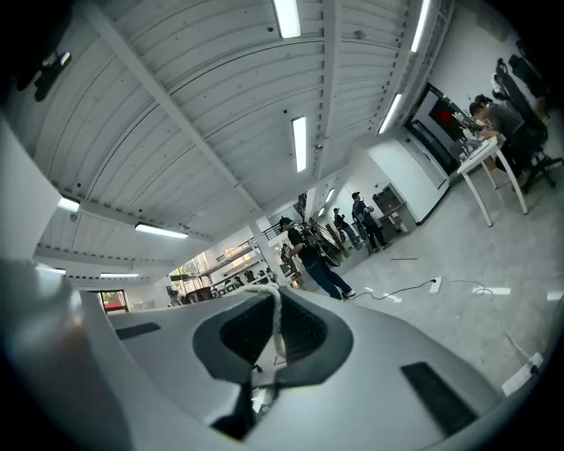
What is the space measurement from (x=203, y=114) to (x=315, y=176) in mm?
3327

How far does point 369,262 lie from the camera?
9.125ft

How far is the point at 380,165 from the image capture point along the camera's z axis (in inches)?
110.64

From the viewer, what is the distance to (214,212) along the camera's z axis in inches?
122.47

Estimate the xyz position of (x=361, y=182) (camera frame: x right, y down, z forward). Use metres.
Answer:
(2.600, -1.260, 3.716)

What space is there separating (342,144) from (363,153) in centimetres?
64.4

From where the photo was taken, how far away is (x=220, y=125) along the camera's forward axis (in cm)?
146.6

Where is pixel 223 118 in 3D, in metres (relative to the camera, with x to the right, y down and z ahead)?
(-0.732, -1.364, 1.398)

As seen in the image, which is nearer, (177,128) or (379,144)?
(177,128)

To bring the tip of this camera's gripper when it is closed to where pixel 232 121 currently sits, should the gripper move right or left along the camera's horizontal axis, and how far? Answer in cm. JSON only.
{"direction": "left", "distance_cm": 63.5}

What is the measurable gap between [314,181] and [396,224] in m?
2.716

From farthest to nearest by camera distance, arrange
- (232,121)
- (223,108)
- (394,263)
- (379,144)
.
(379,144), (394,263), (232,121), (223,108)

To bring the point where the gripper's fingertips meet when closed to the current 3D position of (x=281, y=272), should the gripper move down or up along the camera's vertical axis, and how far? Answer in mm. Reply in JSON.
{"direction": "down", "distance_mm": 1312}

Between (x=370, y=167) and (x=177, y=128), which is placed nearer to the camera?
(x=177, y=128)

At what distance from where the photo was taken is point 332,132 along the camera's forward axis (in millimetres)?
2551

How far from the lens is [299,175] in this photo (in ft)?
11.671

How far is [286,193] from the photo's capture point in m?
3.963

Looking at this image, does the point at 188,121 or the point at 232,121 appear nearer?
the point at 188,121

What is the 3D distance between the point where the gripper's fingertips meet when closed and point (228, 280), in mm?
4186

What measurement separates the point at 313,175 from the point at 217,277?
4.401 meters

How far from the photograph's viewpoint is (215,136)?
1.569 metres

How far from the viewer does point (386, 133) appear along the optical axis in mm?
2990

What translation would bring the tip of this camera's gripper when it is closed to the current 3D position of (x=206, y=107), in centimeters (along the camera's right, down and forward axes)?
(-86.2, -142.6, 106.4)

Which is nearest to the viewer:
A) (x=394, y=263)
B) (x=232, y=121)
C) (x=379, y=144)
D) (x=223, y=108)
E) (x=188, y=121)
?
(x=188, y=121)

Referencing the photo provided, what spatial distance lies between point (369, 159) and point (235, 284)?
195.82 inches

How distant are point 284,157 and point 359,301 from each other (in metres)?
2.939

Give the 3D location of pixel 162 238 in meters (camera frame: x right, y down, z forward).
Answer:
(-2.971, 0.400, 2.726)
